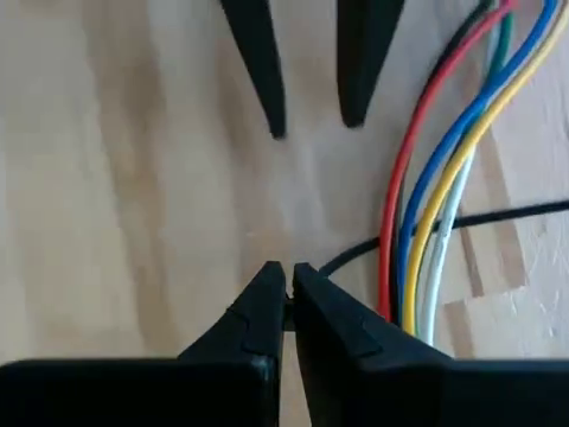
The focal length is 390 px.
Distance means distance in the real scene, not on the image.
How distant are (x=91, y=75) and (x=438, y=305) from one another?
7.46 inches

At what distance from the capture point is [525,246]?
7.46 inches

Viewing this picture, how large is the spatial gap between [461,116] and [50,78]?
19.0cm

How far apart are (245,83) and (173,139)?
4.3cm

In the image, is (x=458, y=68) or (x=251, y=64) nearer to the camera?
(x=251, y=64)

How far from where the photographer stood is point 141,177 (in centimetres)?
16.7

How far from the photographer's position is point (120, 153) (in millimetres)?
167

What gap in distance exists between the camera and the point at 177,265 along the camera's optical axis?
0.17 m

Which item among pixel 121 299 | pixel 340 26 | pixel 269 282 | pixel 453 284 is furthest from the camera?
pixel 453 284

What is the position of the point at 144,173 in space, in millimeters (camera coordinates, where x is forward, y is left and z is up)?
(168, 63, 18)

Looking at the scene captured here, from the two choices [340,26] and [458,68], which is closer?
[340,26]

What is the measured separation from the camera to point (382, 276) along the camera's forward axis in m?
0.18

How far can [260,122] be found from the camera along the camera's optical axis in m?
0.18

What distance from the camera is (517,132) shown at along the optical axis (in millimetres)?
195

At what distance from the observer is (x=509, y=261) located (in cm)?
18.8

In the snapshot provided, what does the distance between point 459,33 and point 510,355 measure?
154 millimetres

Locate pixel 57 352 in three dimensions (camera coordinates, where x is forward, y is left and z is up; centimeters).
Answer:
(15.5, 9.7, -5.9)
